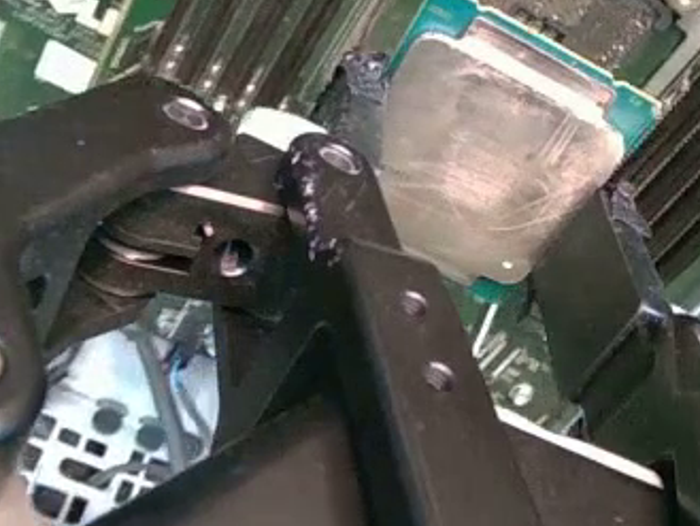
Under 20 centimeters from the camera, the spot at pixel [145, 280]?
Yes
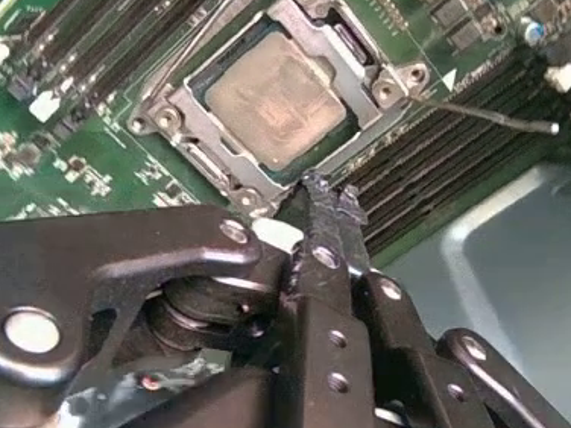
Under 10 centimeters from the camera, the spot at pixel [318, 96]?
No
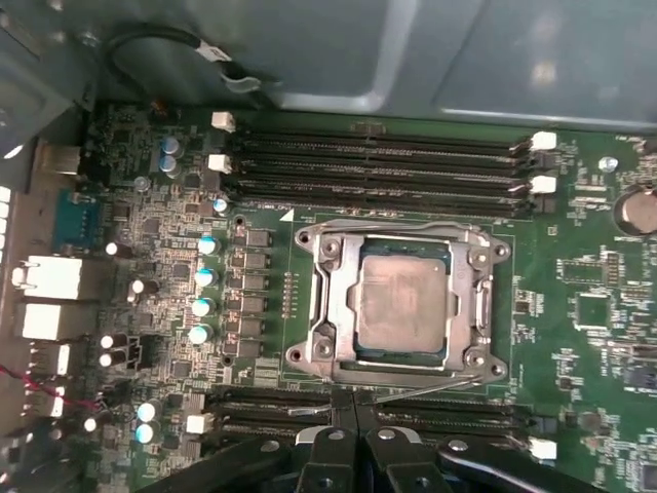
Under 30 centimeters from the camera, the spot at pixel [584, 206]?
Yes
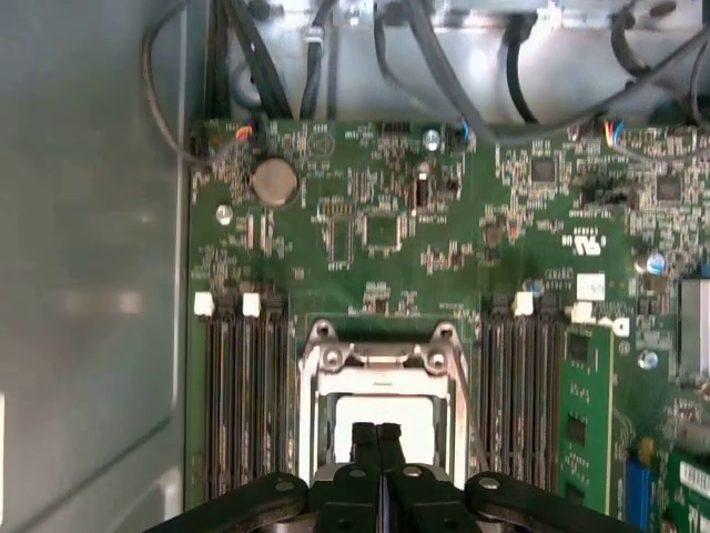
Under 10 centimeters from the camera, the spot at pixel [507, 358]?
No
